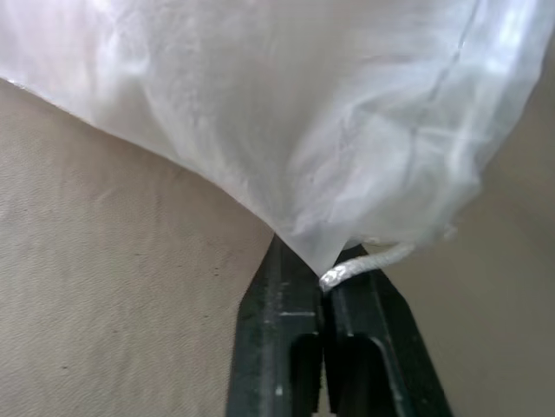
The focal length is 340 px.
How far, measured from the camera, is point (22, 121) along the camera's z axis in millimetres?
102

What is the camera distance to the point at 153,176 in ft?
0.334

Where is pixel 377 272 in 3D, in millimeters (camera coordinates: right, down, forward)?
(20, 12, 68)

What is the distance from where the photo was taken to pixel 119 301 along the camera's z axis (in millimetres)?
91

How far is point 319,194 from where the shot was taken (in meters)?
0.073

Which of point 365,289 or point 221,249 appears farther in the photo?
point 221,249

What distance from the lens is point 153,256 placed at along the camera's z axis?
97mm

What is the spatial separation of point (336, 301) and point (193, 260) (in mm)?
50

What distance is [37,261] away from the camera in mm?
91

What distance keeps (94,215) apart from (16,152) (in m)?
0.031

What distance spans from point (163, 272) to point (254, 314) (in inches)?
1.75

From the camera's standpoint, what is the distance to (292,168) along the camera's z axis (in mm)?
78

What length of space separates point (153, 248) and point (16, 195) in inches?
1.64

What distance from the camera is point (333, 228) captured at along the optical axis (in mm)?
71

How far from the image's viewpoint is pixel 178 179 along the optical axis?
101 mm

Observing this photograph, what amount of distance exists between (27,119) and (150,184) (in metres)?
0.043

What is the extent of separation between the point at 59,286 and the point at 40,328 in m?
0.011

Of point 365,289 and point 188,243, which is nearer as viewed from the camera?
point 365,289

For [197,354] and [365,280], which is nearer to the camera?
[365,280]

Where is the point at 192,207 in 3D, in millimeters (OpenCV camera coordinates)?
(-25, -1, 100)

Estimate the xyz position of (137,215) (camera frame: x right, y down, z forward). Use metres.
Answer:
(-0.041, 0.002, 0.100)
